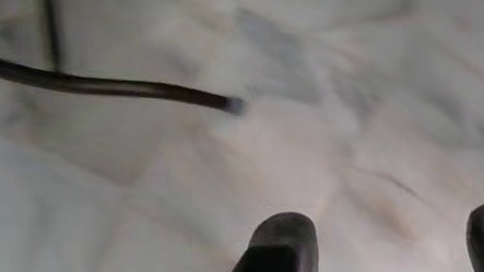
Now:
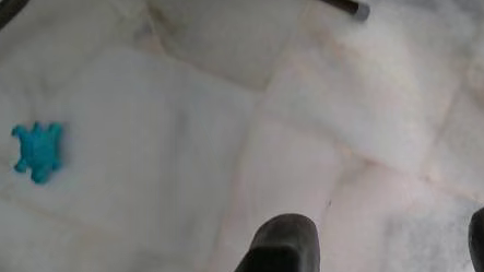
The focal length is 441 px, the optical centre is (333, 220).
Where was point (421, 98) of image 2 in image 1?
[297, 199]
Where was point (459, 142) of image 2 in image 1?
[333, 246]
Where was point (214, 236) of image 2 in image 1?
out of view
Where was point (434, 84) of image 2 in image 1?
[311, 184]
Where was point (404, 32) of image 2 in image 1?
[285, 127]
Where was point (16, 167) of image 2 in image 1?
out of view
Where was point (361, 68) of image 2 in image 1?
[236, 164]
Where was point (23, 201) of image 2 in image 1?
out of view
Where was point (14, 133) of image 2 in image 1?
out of view
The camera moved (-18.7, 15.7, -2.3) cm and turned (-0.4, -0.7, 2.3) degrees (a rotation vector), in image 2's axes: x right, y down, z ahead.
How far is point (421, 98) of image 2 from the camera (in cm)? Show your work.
In image 1: (297, 199)
Lens distortion: small
With the camera's turn undone = (297, 199) rotated by (0.4, 0.7, -2.3) degrees = (302, 197)
Shift in x = 302 − 421 = -119 px
Pixels from centre = 302 − 333 = -31 px
Depth = (focal length × move right − pixels from centre × move ahead) ÷ shift = (441 × (-18.7) − (-31) × (-2.3)) ÷ (-119) = (-8246.7 − 71.3) ÷ (-119) = -8318 ÷ (-119) = 69.9 cm
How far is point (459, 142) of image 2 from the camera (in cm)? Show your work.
In image 1: (333, 246)
Lens distortion: small
With the camera's turn undone = (333, 246) rotated by (0.4, 0.7, -2.3) degrees = (339, 243)
Shift in x = 339 − 459 = -120 px
Pixels from centre = 339 − 333 = 6 px
Depth = (focal length × move right − pixels from centre × move ahead) ÷ shift = (441 × (-18.7) − 6 × (-2.3)) ÷ (-120) = (-8246.7 − (-13.8)) ÷ (-120) = -8232.9 ÷ (-120) = 68.6 cm
